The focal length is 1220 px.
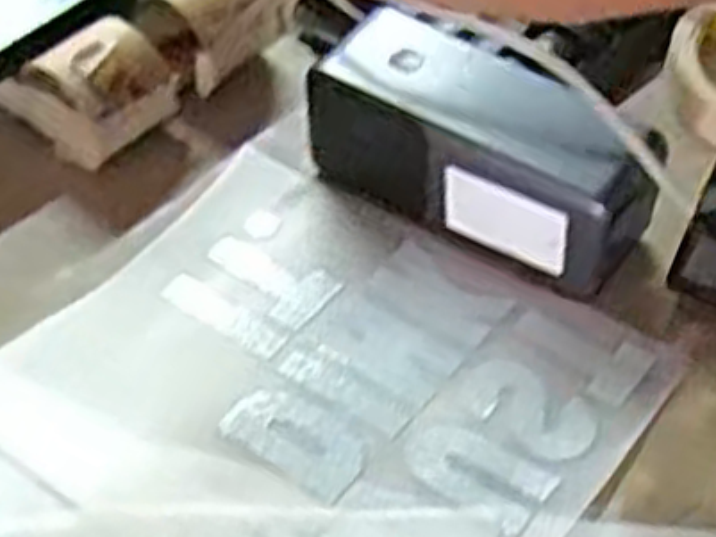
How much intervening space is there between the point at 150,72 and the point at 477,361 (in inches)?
6.67

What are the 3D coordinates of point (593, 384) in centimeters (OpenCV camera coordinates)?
(8.4, 4.1, 42.5)

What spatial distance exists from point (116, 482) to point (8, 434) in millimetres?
40

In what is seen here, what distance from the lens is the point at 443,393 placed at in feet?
1.391

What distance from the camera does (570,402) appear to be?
420mm

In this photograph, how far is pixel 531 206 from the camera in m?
0.430

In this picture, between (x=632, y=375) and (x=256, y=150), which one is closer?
(x=632, y=375)

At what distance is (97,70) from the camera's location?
472mm

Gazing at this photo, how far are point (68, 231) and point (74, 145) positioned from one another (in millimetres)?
36

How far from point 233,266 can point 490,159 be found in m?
0.106

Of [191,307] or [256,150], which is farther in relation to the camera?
[256,150]

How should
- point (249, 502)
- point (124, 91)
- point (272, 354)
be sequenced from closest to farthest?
point (249, 502) < point (272, 354) < point (124, 91)

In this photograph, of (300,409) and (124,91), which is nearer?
(300,409)

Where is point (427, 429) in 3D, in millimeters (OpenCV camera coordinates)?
(24, 55, 414)

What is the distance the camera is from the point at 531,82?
1.438ft

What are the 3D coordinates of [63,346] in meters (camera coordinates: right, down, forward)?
(-0.100, 0.028, 0.429)

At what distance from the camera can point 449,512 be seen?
38.9cm

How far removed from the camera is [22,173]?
496 millimetres

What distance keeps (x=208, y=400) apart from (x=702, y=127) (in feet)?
0.777

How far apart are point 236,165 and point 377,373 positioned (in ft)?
0.381

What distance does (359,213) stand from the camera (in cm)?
48.0

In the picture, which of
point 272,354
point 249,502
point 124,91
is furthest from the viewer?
point 124,91

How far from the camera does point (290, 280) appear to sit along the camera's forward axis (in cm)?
45.8
